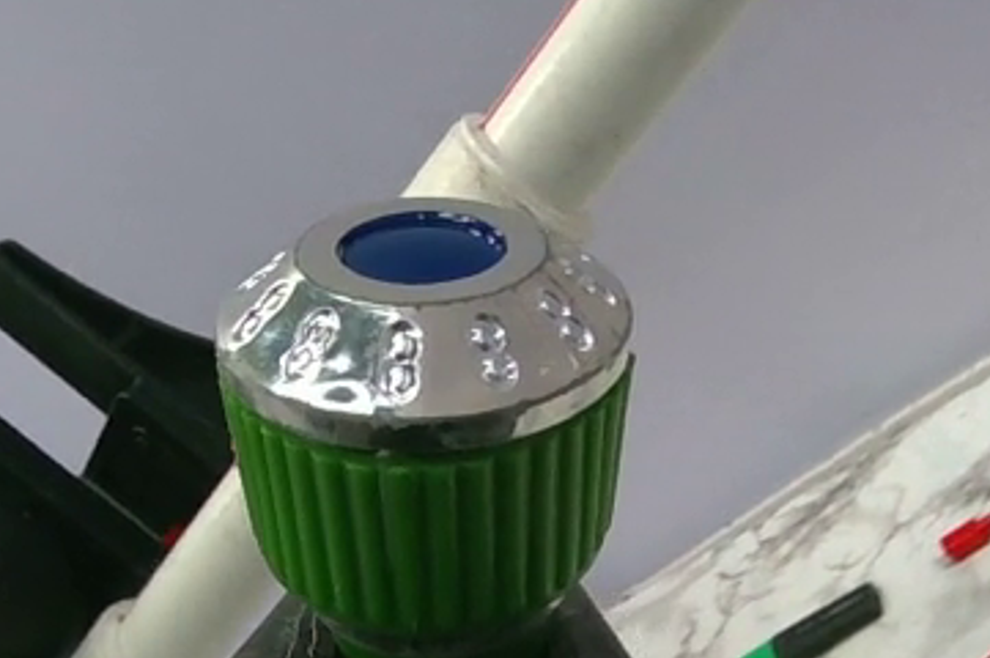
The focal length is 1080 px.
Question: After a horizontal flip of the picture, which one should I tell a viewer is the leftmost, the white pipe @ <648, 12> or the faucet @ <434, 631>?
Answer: the white pipe

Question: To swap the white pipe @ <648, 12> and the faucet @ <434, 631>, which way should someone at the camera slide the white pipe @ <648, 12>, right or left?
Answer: left

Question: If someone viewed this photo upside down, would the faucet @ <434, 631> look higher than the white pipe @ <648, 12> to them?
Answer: yes

